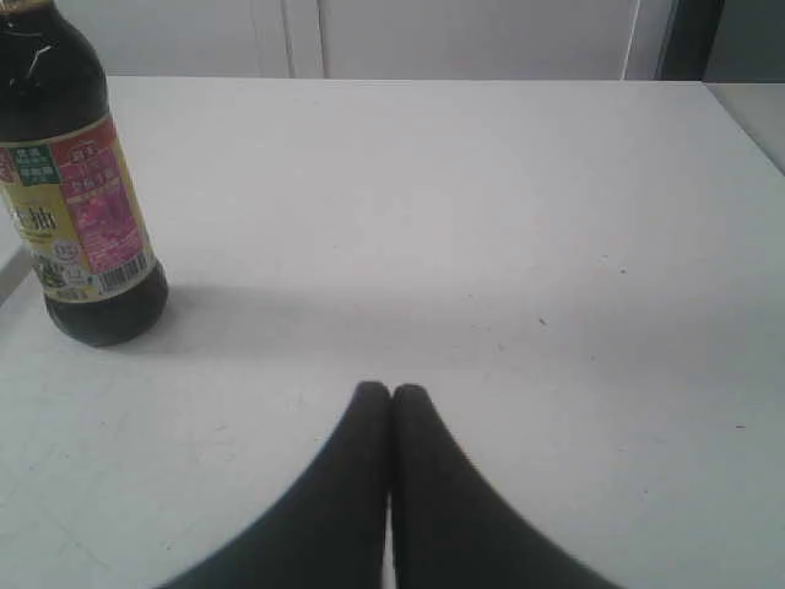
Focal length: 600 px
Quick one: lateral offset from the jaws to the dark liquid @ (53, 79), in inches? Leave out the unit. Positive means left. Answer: +5.8
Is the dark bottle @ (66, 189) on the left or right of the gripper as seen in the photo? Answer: left
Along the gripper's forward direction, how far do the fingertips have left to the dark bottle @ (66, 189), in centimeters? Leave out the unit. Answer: 19.1
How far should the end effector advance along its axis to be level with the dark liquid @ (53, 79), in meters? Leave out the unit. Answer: 0.183
